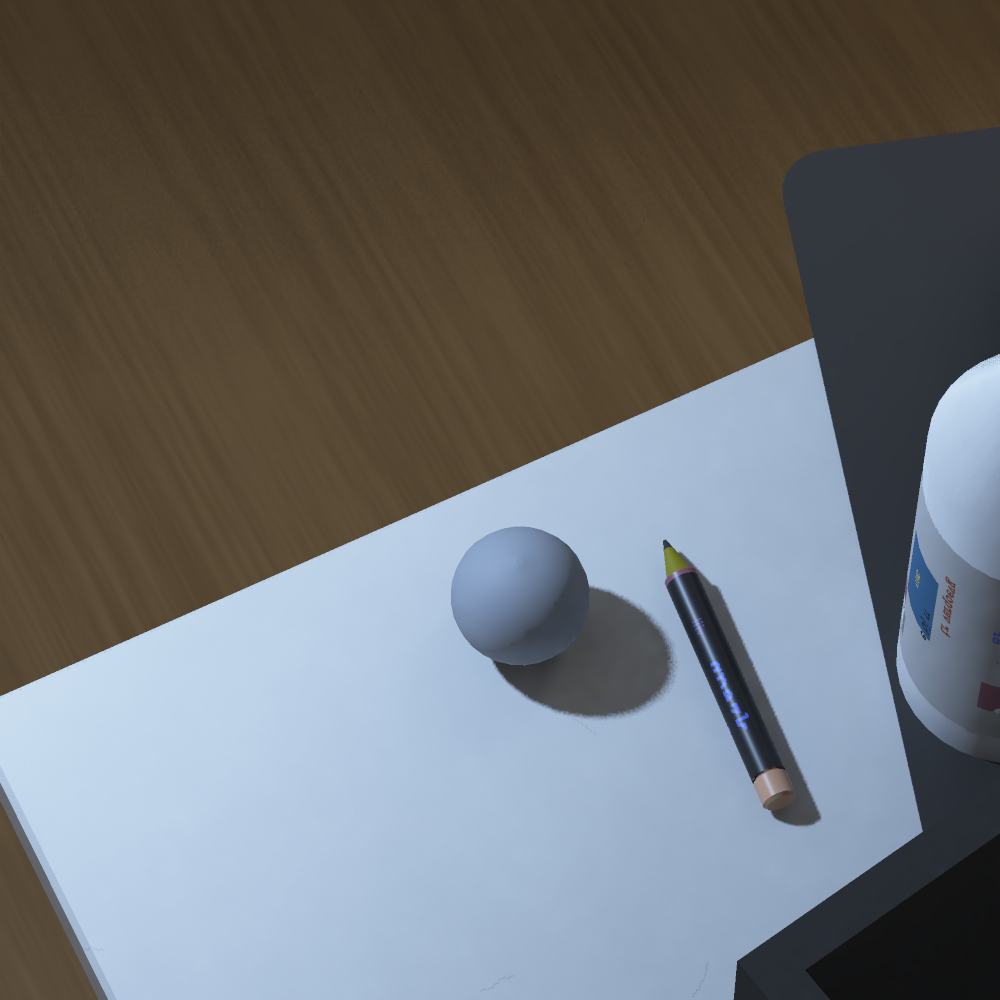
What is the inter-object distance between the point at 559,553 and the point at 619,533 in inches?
1.88

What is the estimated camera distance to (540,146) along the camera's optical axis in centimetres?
224.7

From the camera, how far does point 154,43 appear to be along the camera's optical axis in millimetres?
2283

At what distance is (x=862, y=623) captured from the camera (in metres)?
1.257

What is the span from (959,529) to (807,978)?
0.682 feet

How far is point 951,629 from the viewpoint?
1.182 m

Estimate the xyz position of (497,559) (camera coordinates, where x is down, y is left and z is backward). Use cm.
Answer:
(1.7, 0.1, -122.5)

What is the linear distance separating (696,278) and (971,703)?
39.85 inches

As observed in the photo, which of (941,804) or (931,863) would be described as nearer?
(931,863)

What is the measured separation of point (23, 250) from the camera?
7.280ft

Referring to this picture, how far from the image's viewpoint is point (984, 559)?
44.90 inches

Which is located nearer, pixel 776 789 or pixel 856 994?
pixel 856 994

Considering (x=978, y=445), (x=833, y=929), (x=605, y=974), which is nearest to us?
(x=833, y=929)

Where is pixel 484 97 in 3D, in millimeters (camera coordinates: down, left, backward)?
(-210, 8, -2263)

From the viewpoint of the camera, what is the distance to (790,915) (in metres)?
1.211

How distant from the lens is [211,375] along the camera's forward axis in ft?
7.153

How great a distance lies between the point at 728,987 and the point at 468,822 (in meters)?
0.088

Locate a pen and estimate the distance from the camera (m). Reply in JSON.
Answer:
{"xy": [727, 682], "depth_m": 1.237}
